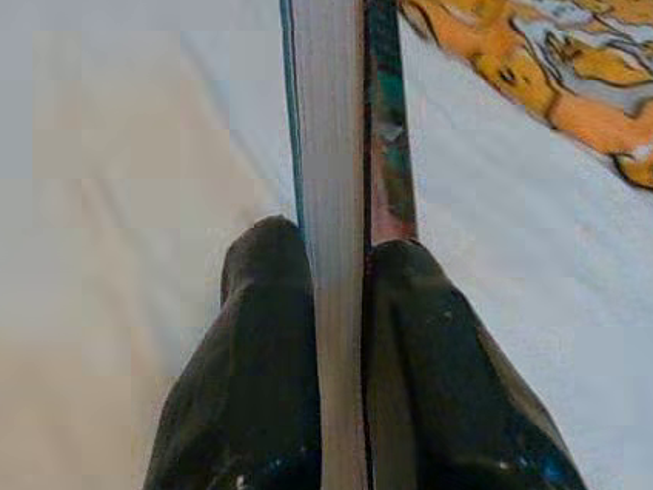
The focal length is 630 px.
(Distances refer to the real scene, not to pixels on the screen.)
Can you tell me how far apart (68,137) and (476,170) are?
26.4 cm

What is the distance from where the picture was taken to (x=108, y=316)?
27.0cm

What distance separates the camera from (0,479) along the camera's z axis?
0.690 feet

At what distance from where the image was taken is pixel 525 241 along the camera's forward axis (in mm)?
376

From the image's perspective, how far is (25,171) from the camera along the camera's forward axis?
33.3 centimetres

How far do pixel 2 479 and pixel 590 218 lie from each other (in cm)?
35.6

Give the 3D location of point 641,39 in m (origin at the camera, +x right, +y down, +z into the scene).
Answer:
(0.338, -0.221, 0.682)

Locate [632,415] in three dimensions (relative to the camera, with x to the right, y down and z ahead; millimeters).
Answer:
(135, 75, 293)

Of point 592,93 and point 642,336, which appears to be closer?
point 642,336

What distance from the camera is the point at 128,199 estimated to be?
332mm

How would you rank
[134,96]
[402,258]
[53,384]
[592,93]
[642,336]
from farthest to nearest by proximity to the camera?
[592,93], [134,96], [642,336], [53,384], [402,258]

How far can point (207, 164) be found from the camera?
1.218 ft

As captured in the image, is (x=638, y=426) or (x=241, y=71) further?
(x=241, y=71)

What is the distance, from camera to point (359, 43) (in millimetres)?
91

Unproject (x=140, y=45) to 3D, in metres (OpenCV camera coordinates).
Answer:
(-0.144, -0.155, 0.472)

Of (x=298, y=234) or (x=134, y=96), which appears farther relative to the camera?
(x=134, y=96)

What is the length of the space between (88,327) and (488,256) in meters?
0.216

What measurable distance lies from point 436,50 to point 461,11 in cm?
9.5

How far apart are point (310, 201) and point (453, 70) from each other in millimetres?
496

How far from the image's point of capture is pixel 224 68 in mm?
468

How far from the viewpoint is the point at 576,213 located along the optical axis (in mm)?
412

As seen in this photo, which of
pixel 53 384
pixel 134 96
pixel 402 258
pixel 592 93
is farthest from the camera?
pixel 592 93

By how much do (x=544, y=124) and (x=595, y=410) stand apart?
0.903 ft
